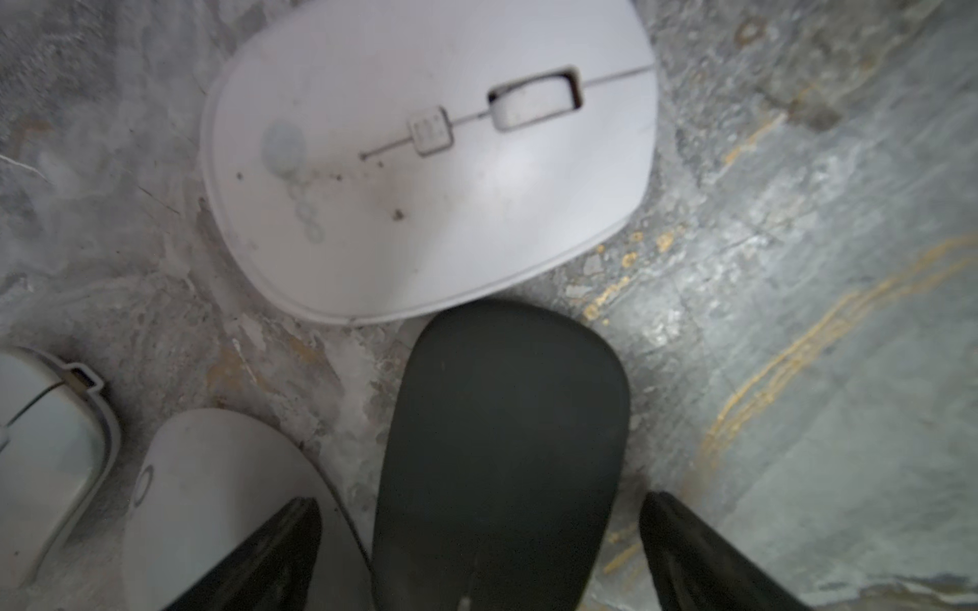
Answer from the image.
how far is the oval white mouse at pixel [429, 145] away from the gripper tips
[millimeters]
It's 86 millimeters.

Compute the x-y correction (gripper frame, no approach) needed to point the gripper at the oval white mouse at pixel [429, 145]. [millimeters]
It's 10 millimeters to the left and 85 millimeters up in the gripper's frame.

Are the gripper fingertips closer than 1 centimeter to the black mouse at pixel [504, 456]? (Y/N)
N.

